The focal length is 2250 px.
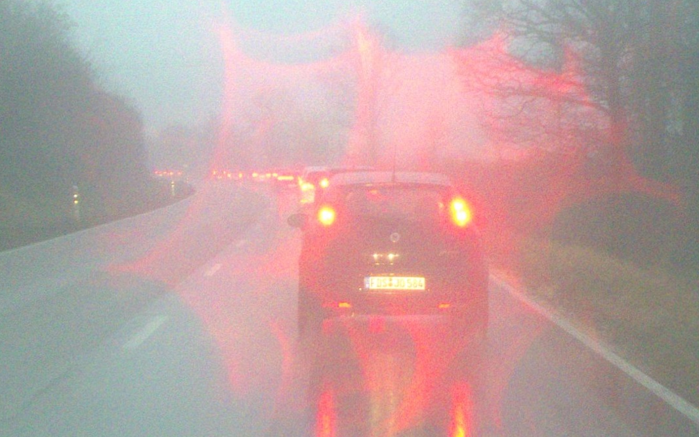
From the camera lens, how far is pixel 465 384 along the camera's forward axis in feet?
60.6

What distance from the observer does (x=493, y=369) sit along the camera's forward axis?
1850 cm

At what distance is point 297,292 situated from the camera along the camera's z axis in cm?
1852

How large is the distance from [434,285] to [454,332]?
16.9 inches

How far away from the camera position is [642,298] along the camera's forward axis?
74.7 ft

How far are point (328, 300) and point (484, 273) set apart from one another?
1307 millimetres

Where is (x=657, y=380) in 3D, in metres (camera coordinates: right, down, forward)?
(2.21, 1.15, 16.10)

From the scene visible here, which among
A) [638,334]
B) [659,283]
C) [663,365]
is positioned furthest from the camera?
[659,283]

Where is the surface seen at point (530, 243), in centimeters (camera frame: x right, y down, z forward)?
(148, 21, 1842)

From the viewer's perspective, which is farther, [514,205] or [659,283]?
[659,283]

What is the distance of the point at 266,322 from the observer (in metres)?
18.3

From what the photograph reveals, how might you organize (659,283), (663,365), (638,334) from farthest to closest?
(659,283)
(638,334)
(663,365)

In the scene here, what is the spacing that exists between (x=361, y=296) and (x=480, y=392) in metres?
1.25

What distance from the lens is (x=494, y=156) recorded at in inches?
727

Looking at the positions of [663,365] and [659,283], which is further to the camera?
[659,283]

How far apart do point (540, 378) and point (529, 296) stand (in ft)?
2.28

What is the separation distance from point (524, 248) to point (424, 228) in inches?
33.7

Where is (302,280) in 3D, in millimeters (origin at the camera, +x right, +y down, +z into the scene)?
(-386, 504, 18366)

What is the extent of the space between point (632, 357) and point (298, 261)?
9.35 feet

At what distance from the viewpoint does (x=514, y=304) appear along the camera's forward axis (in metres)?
18.5

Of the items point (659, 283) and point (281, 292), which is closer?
point (281, 292)

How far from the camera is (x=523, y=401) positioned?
18.5 m

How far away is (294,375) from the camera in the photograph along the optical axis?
714 inches
